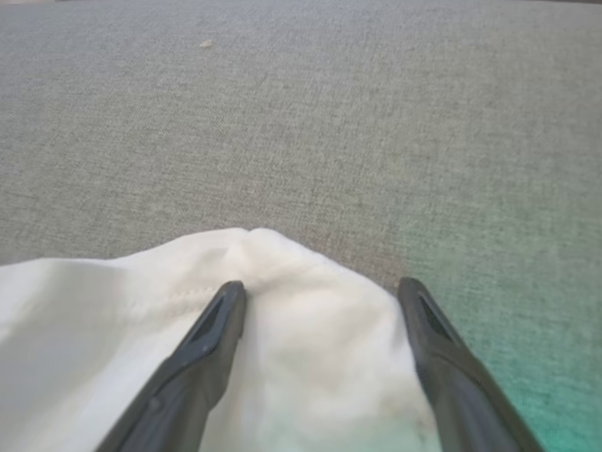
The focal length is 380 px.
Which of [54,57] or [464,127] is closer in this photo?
[464,127]

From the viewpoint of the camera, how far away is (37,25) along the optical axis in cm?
22.4

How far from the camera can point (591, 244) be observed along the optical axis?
3.76 inches

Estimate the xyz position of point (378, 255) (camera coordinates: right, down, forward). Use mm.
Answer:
(22, 8, 104)

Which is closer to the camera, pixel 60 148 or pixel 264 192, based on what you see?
pixel 264 192

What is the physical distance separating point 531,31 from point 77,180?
0.596 ft

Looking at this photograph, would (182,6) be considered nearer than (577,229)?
No

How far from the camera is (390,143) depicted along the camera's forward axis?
0.126 metres

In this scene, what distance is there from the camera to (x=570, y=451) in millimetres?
73

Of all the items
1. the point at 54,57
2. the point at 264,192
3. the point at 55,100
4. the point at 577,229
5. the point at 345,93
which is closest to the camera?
the point at 577,229

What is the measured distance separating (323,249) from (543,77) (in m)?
0.101

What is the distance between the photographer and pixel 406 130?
0.128 m

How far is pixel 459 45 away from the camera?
0.493ft

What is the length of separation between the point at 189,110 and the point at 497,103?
0.368 ft

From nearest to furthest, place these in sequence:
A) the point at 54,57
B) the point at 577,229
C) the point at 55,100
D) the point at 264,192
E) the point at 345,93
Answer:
1. the point at 577,229
2. the point at 264,192
3. the point at 345,93
4. the point at 55,100
5. the point at 54,57

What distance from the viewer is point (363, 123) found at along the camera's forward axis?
5.23 inches

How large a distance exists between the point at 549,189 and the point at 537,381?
0.056 meters

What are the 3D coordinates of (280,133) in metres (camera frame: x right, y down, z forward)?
(-0.007, -0.032, 0.137)

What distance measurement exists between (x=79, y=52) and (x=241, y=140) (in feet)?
0.393

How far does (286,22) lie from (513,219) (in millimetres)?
134

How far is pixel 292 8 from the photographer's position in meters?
0.184

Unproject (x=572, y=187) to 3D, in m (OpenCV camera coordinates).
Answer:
(0.078, -0.011, 0.106)

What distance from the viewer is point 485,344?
8.7 cm
